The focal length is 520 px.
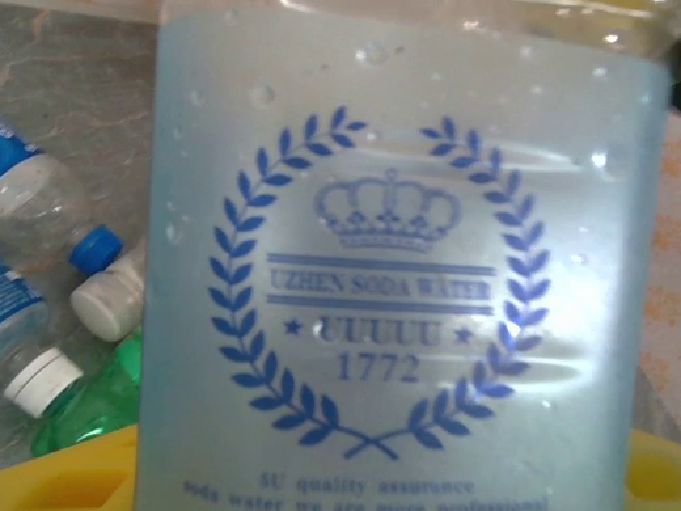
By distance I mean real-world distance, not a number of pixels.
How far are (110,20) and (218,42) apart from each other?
20.45 inches

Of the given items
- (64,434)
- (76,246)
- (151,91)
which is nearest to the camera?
(64,434)

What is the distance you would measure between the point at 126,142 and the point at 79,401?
23.0 cm

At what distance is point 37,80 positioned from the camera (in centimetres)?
41.0

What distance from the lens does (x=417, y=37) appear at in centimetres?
4.9

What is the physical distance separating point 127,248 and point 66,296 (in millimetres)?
55

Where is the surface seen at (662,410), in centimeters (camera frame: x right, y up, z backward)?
(38.6, -18.6, -60.4)

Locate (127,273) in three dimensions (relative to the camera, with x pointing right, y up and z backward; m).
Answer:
(-0.132, -0.011, -0.325)

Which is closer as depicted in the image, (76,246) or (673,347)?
(76,246)

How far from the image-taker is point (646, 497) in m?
0.07

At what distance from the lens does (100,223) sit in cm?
34.5

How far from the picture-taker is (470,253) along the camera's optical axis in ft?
0.16

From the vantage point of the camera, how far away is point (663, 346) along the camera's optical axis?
66.5 centimetres

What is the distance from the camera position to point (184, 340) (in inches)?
1.99

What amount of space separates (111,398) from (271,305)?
0.859 feet

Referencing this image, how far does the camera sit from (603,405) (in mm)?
52

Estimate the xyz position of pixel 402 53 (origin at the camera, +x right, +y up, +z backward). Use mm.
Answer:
(6, 20, -49)

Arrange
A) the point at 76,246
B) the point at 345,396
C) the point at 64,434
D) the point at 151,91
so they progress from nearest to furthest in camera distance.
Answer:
the point at 345,396 < the point at 64,434 < the point at 76,246 < the point at 151,91

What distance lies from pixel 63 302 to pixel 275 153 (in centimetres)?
33.8

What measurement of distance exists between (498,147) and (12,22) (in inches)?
19.95

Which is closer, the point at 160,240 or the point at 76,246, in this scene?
the point at 160,240

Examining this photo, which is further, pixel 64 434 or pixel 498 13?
pixel 64 434

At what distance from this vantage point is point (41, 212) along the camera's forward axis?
31.4 cm
